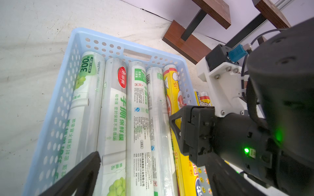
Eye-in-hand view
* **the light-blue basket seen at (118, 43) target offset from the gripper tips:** Left: 3.0 in, up: 3.1 in and forward: 7.6 in.
